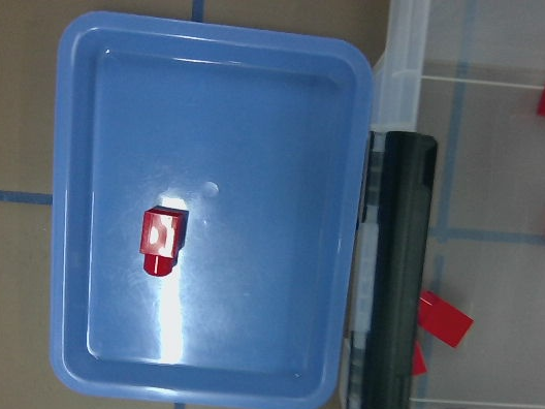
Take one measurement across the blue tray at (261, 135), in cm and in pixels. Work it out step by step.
Physical size ≈ 31.9 cm
Opposite edges: (184, 403), (219, 25)
Size in pixels = √((219 - 184)² + (403 - 25)²) = 380 px
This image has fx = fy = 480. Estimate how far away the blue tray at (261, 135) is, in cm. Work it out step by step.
Distance from the camera = focal length × physical size / size in pixels = 480 × 31.9 / 380 = 40.3 cm
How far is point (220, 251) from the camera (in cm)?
43.2
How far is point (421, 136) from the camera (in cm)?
28.2
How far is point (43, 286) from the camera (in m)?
0.434
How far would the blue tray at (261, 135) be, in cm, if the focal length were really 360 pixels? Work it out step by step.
Distance from the camera = focal length × physical size / size in pixels = 360 × 31.9 / 380 = 30.2 cm
